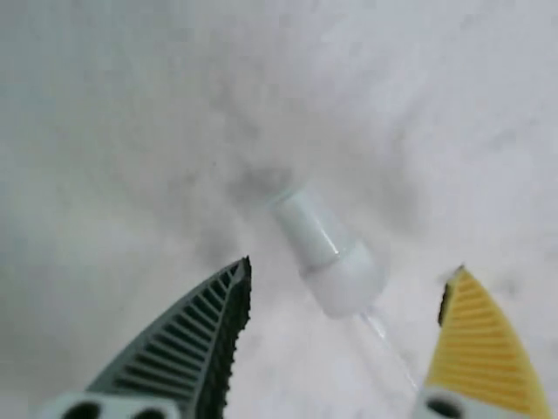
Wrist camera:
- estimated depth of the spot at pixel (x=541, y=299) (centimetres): 15
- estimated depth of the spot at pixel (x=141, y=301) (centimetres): 14
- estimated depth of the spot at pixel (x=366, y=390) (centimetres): 15
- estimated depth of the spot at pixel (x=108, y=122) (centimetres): 12
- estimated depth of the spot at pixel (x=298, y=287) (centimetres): 14
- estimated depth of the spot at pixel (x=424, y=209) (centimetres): 14
